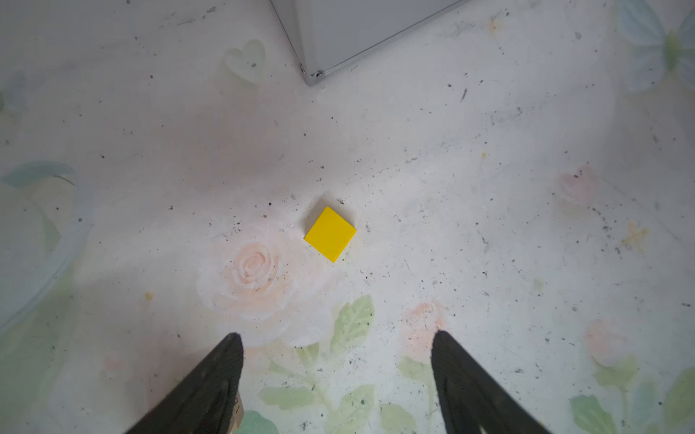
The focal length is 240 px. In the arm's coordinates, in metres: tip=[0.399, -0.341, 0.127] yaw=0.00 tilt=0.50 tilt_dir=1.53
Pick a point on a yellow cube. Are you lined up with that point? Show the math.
Yellow cube: pixel (330, 233)
Going straight down, the gripper lands at: (333, 279)
Offset right in the image ≈ -0.002 m
Offset up in the image ≈ 0.037 m
Image right, in the arm's axes = (cos(yaw), sin(yaw)) = (cos(0.00), sin(0.00)) = (1.000, 0.000)
Image up, in the arm's axes = (-sin(yaw), cos(yaw)) = (0.000, 1.000)
Move = offset right × image right + offset up × image up = -0.002 × (1.000, 0.000) + 0.037 × (0.000, 1.000) = (-0.002, 0.037) m
Target = tip + move = (0.399, -0.341) + (-0.002, 0.037) = (0.397, -0.304) m
Length of the move = √((-0.002)² + 0.037²) = 0.037 m
Lined up (within 0.02 m)? 0.037 ≥ 0.02, so no
